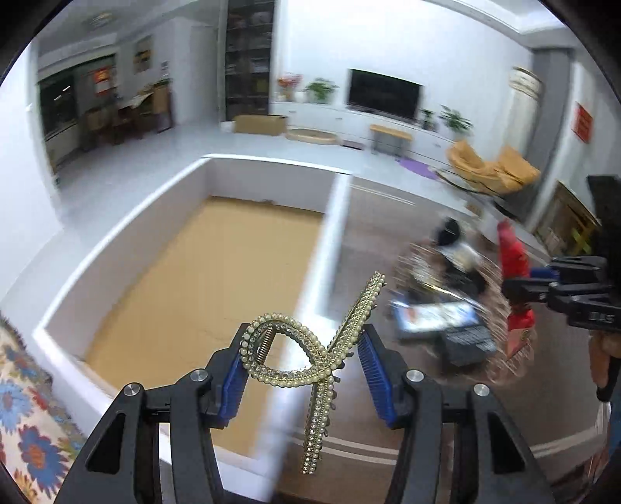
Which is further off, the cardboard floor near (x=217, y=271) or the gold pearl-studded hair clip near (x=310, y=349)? The cardboard floor.
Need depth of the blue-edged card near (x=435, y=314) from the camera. About 324 mm.
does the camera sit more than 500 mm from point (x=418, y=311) No.
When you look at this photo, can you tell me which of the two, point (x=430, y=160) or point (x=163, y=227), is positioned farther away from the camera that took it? Point (x=430, y=160).
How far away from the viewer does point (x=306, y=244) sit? About 428 mm.
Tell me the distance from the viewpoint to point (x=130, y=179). About 1947 mm.
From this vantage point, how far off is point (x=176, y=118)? About 3302 mm.
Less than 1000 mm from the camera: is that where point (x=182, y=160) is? No.
